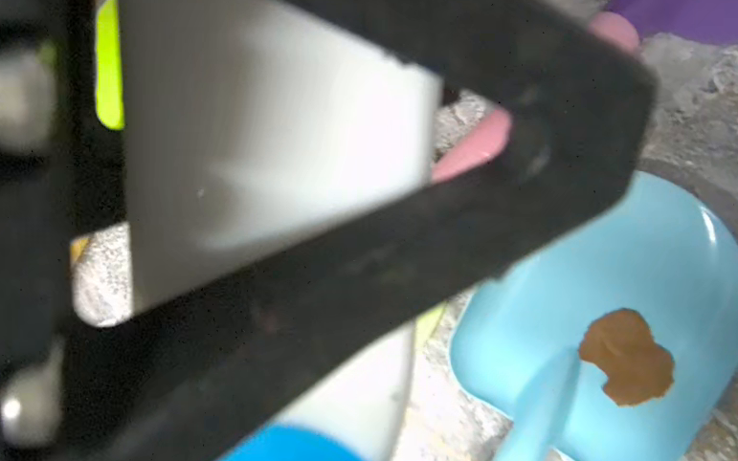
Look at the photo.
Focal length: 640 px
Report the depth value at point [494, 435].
232 mm.
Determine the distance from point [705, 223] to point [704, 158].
27 mm.
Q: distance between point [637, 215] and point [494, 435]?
82 mm.
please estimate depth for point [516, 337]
228 mm.
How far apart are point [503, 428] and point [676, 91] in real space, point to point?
120 mm.
